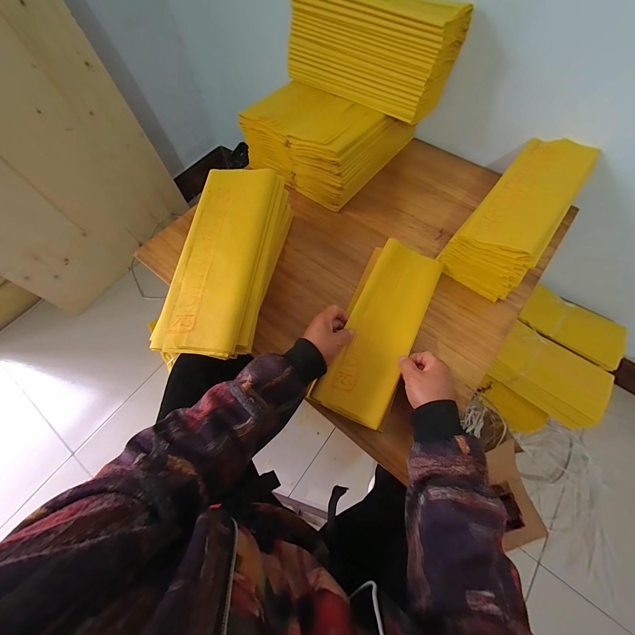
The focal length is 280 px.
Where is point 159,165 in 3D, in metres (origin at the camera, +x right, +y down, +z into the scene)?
(-0.583, -0.563, 1.024)

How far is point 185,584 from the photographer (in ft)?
0.578

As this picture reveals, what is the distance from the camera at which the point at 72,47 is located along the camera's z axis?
72.1 centimetres

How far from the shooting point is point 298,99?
588 mm

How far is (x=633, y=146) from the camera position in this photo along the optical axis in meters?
0.716

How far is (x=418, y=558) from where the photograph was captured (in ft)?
0.933

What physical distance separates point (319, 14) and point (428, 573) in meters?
0.885

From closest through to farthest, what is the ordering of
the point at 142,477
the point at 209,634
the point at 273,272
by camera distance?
the point at 209,634 < the point at 142,477 < the point at 273,272

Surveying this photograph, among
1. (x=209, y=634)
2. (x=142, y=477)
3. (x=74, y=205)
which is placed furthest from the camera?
(x=74, y=205)

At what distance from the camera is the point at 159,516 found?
0.767ft

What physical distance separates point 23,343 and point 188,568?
1228 millimetres

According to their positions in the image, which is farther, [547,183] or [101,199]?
[101,199]

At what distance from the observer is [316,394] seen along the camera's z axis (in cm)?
41.4

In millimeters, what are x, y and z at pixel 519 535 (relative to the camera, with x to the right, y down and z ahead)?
(513, 555, 703)

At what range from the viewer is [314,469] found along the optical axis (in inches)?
31.57

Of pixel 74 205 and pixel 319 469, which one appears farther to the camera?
pixel 74 205

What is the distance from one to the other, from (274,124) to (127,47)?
0.788 m

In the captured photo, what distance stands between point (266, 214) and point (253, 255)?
78mm

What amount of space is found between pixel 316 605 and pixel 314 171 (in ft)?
2.061

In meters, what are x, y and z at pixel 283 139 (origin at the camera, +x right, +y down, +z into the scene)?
(-0.066, -0.349, 0.543)

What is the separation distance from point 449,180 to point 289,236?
396 millimetres

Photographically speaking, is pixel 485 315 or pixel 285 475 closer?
pixel 485 315

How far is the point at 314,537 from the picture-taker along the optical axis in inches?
13.26
